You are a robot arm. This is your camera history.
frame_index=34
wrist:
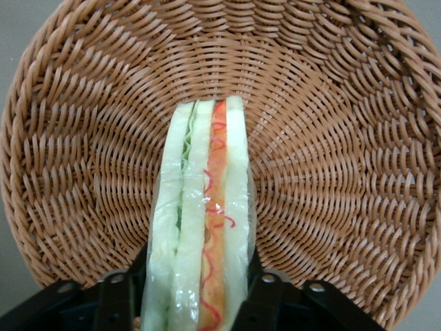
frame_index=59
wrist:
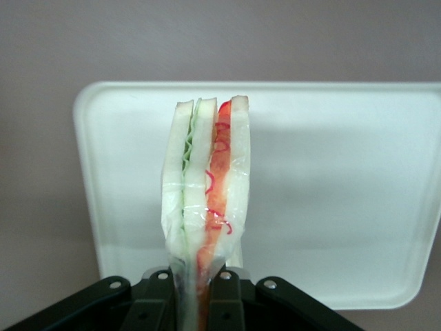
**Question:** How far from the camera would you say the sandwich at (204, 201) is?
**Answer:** 12.5 cm, roughly.

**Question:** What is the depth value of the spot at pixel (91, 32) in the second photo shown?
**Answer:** Depth: 24.5 cm.

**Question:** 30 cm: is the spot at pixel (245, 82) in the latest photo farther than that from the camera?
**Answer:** no

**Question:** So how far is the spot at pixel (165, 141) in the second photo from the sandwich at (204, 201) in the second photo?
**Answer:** My estimate is 16.4 cm.

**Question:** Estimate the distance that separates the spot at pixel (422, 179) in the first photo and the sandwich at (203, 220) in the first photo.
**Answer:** I get 14.5 cm.

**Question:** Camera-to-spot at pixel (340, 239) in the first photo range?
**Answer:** Close to 21.7 cm.

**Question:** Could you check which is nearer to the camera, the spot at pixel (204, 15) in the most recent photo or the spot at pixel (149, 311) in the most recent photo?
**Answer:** It looks like the spot at pixel (149, 311) in the most recent photo is nearer.

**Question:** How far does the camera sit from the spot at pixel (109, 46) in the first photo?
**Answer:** I'd estimate 17.6 cm.

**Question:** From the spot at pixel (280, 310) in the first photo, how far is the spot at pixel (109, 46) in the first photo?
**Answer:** roughly 18.2 cm

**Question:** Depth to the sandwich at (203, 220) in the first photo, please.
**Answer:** 13.3 cm or so.

